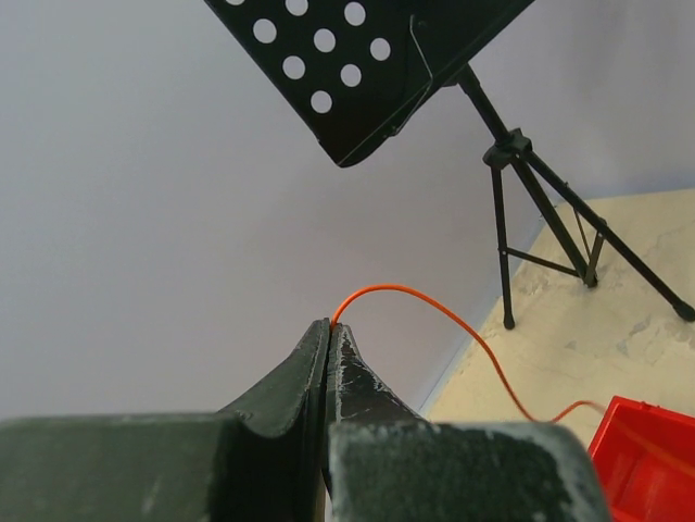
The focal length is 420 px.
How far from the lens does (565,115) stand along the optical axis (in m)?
0.770

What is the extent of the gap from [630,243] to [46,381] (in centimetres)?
86.9

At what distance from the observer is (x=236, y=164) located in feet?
1.952

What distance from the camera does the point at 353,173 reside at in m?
0.686

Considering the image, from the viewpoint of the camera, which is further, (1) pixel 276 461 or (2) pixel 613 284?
(2) pixel 613 284

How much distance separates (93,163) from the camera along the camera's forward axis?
0.513m

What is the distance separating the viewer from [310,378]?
0.095 m

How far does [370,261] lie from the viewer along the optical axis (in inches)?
28.13

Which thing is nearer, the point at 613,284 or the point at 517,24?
the point at 613,284

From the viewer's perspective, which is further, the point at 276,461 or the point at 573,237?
the point at 573,237

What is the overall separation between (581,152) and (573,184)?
84mm

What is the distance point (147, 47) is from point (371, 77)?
11.84 inches

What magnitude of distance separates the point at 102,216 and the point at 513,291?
2.238ft

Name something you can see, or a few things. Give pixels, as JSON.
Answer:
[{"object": "orange-red cable", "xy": [382, 287]}]

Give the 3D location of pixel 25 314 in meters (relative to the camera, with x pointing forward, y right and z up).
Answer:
(0.492, -0.387, -0.059)

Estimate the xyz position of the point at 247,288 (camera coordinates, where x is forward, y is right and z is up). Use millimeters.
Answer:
(619, -157, -35)

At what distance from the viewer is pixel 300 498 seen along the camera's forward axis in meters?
0.060

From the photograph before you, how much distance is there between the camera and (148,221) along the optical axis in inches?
21.55
